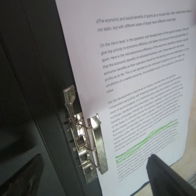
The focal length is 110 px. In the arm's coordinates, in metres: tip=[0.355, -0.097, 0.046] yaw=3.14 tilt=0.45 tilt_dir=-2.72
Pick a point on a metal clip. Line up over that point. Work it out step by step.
Metal clip: pixel (89, 144)
Going straight down, the gripper lands at: (82, 139)
Gap right in the picture ≈ 0.007 m
Gap up in the picture ≈ -0.005 m
Picture right, in the arm's axes = (cos(yaw), sin(yaw)) = (cos(3.14), sin(3.14)) = (-1.000, 0.002)
Picture up, in the arm's axes = (-sin(yaw), cos(yaw)) = (-0.002, -1.000)
Move = gap right × picture right + gap up × picture up = 0.007 × (-1.000, 0.002) + (-0.005) × (-0.002, -1.000) = (-0.007, 0.005) m
New position = tip + move = (0.355, -0.097) + (-0.007, 0.005) = (0.348, -0.092) m
Distance to move = √((-0.007)² + 0.005²) = 0.009 m
Lined up to begin with (within 0.02 m)? 0.009 < 0.02, so yes
